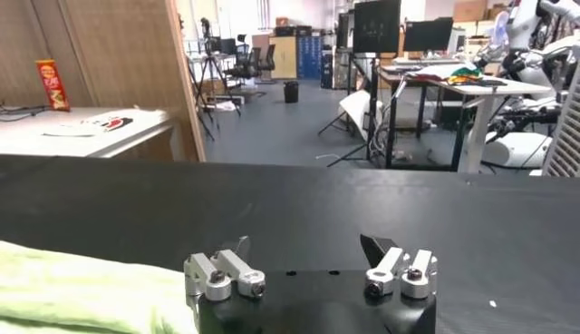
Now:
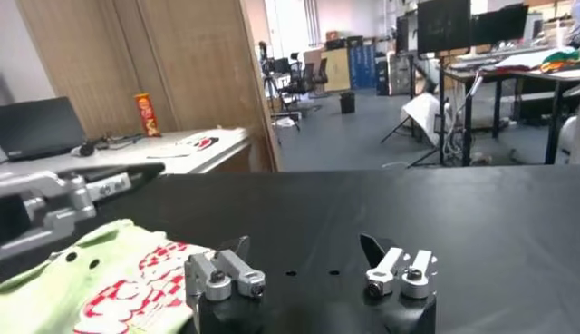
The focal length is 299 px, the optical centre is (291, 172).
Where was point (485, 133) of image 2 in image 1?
[409, 133]
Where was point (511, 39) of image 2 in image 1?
[437, 49]
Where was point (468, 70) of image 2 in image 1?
[397, 73]
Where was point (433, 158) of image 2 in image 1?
[362, 153]
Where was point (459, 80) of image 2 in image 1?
[387, 82]
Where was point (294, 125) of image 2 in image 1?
[235, 110]
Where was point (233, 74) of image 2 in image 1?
[158, 51]
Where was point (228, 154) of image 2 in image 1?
[141, 138]
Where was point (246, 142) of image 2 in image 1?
[165, 126]
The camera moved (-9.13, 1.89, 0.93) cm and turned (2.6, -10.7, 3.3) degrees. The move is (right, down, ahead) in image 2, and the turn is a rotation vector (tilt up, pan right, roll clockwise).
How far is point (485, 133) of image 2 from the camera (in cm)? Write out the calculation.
In image 1: (409, 133)
Lens distortion: small
With the camera's turn undone = (409, 133) rotated by (-2.6, 10.7, -3.3) degrees = (476, 135)
Shift in x = 476 - 485 = -9 px, too small to triangulate
Depth by eye ~ 303.3 cm
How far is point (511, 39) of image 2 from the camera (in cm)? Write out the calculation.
In image 1: (437, 49)
Lens distortion: small
With the camera's turn undone = (437, 49) rotated by (-2.6, 10.7, -3.3) degrees = (502, 41)
Shift in x = 502 - 511 = -9 px, too small to triangulate
Depth by eye ~ 308.5 cm
